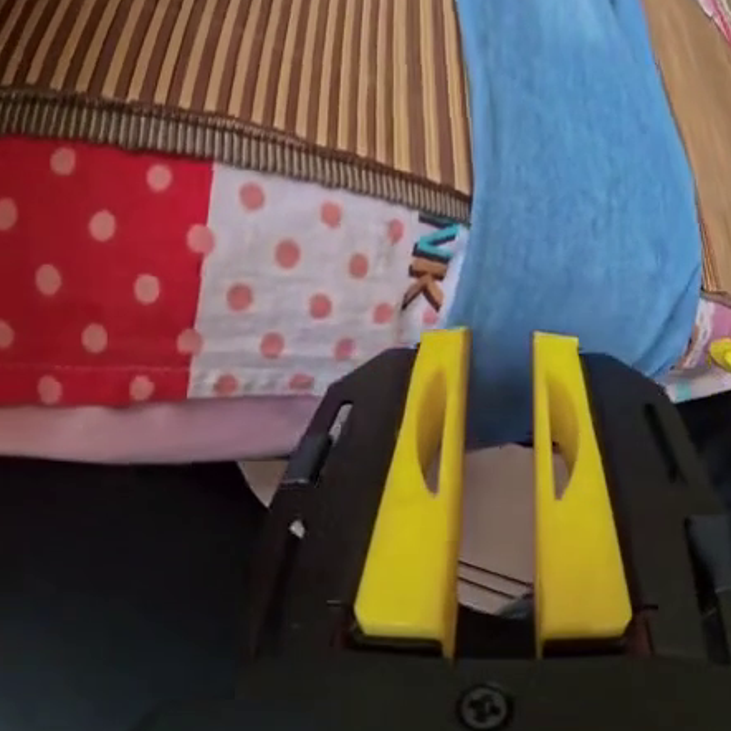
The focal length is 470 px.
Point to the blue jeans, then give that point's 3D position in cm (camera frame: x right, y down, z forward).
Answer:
[558,81], at (14.3, -23.2, 31.2)

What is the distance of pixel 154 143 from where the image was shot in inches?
6.40

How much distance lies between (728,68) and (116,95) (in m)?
1.41

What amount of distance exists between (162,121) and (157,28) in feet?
0.15

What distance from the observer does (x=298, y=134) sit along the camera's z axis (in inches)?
7.72

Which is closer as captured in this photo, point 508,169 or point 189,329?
point 189,329

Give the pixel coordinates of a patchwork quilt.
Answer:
(38,263)

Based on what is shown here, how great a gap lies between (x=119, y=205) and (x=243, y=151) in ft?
0.18

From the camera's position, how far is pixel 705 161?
0.54 m

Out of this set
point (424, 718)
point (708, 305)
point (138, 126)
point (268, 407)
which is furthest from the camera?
point (708, 305)

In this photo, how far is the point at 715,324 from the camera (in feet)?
1.55

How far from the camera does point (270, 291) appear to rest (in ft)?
0.66

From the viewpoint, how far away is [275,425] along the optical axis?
0.799ft

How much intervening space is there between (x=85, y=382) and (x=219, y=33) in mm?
153

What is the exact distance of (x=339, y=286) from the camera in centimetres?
21.8

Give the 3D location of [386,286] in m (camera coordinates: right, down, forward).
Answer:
(0.010, -0.039, 0.234)

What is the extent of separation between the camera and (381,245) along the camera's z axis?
0.738 ft

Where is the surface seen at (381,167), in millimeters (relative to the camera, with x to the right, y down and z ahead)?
(4, -94, 215)
